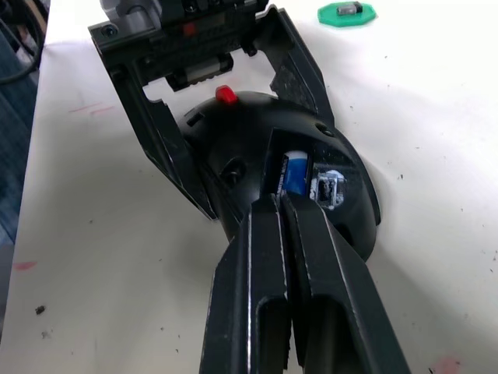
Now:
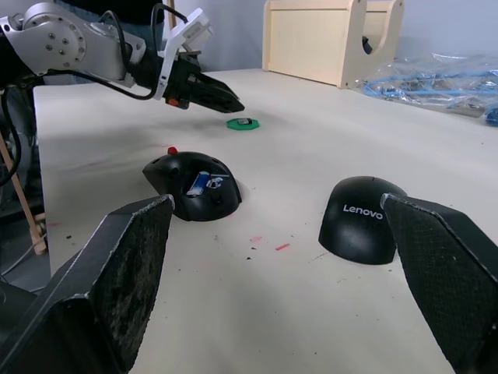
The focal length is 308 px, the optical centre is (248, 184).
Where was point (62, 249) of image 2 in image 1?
[23, 350]
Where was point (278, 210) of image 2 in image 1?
[476, 257]
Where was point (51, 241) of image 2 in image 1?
[11, 314]
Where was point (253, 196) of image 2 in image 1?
[400, 204]
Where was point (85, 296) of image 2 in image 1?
on the gripper
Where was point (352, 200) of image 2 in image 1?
out of view
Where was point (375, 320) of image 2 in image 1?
out of view
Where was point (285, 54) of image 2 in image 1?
out of view
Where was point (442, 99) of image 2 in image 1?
out of view
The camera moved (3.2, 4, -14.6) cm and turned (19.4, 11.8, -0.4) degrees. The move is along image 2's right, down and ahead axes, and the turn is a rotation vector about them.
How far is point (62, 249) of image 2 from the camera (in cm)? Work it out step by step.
In image 1: (23, 350)
Lens distortion: small
With the camera's turn undone = (23, 350) rotated by (-19.4, -11.8, 0.4) degrees = (-216, 599)
Disparity in y = 599 - 249 = 350 px
Pixels from centre = 599 - 184 = 415 px
Depth = (focal length * move down - pixels from centre * move ahead) / disparity = (308 * 4 - 415 * (-14.6)) / 350 = (1232 - (-6059)) / 350 = 7291 / 350 = 20.8 cm
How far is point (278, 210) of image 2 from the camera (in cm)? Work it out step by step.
In image 1: (476, 257)
Lens distortion: small
With the camera's turn undone = (476, 257) rotated by (-19.4, -11.8, 0.4) degrees = (412, 365)
Disparity in y = 365 - 210 = 155 px
Pixels from centre = 365 - 184 = 181 px
Depth = (focal length * move down - pixels from centre * move ahead) / disparity = (308 * 4 - 181 * (-14.6)) / 155 = (1232 - (-2642.6)) / 155 = 3874.6 / 155 = 25.0 cm
